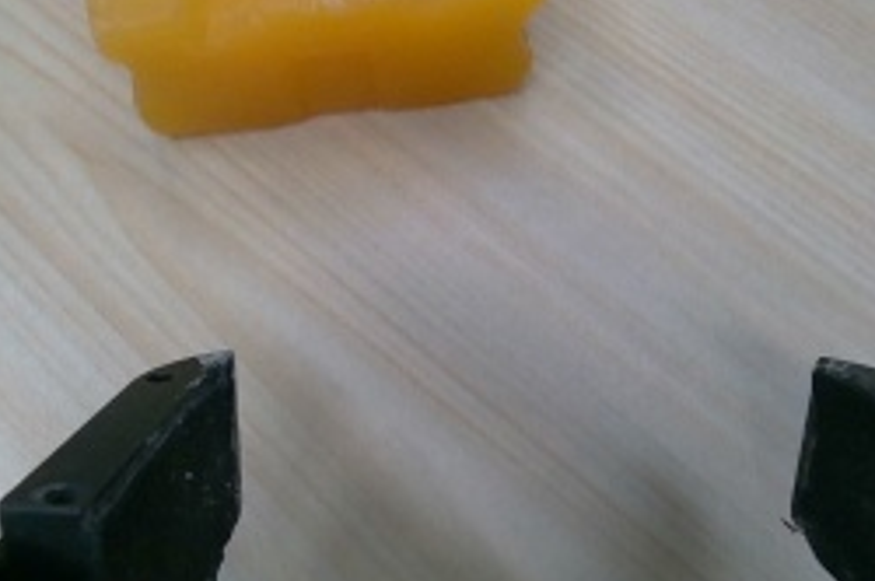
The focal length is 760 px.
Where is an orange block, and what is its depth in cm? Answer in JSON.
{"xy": [313, 8], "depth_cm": 11.5}
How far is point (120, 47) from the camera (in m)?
0.12
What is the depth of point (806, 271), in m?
0.14
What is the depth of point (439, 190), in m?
0.14
